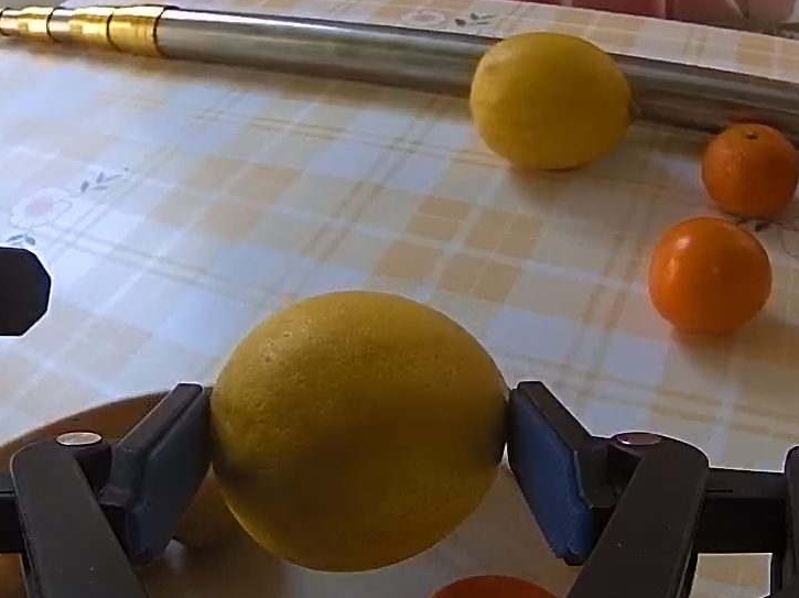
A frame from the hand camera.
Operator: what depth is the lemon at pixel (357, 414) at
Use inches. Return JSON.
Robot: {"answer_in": 4.8}
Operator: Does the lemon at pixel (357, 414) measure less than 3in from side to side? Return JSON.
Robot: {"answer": true}
